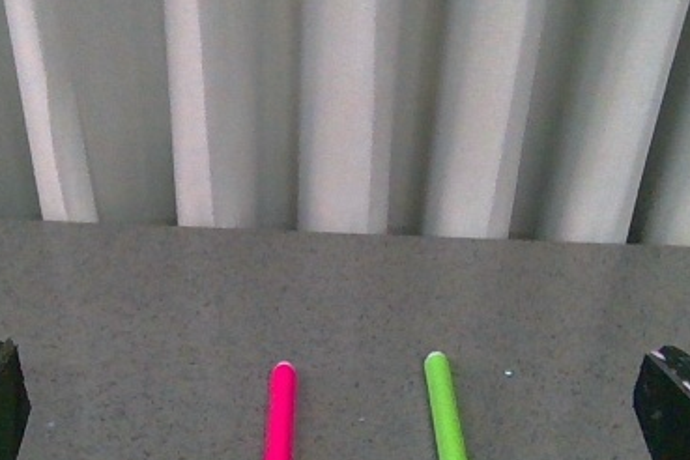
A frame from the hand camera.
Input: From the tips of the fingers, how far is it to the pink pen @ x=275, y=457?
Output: ~337mm.
